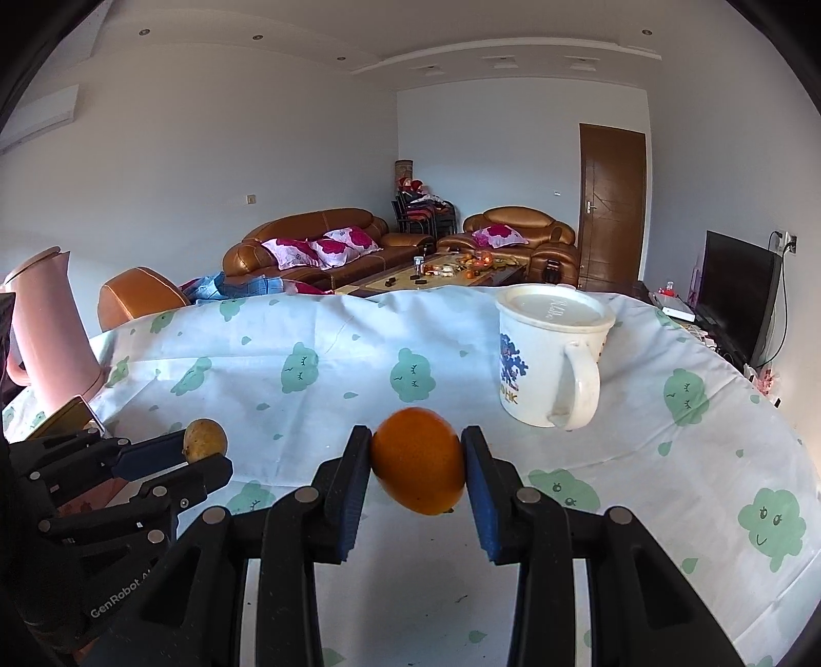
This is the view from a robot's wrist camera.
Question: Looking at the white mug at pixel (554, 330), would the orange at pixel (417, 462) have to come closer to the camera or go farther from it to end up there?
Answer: farther

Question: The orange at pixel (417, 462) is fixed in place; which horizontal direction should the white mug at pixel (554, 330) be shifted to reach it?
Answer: left

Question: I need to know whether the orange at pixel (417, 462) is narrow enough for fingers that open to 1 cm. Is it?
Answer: no

